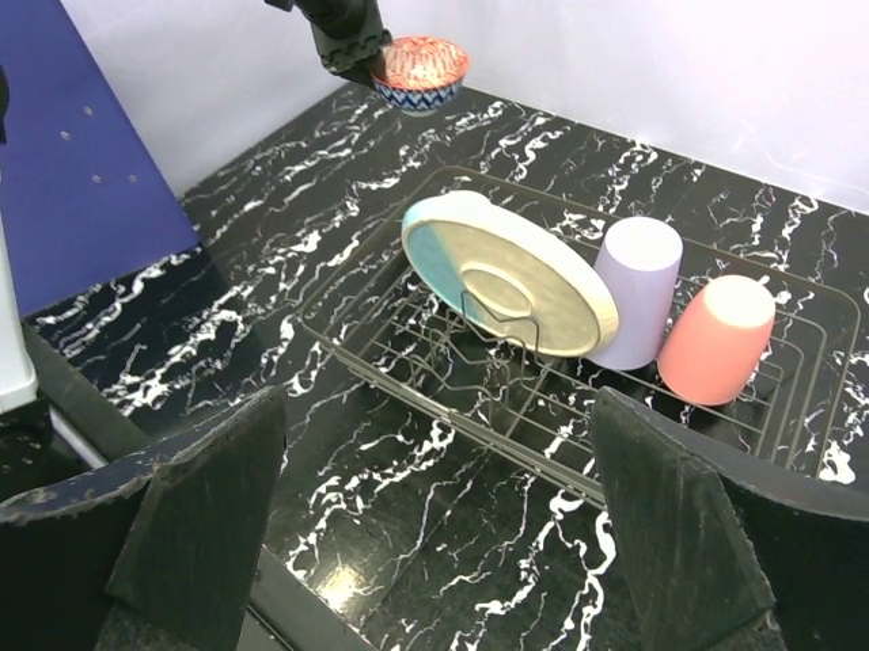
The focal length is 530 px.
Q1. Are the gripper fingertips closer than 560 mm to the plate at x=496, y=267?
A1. yes

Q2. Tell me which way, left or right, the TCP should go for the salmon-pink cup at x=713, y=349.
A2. right

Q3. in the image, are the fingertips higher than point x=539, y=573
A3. yes

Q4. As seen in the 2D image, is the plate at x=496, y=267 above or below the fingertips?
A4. above

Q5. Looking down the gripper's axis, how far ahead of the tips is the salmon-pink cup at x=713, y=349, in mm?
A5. 180 mm

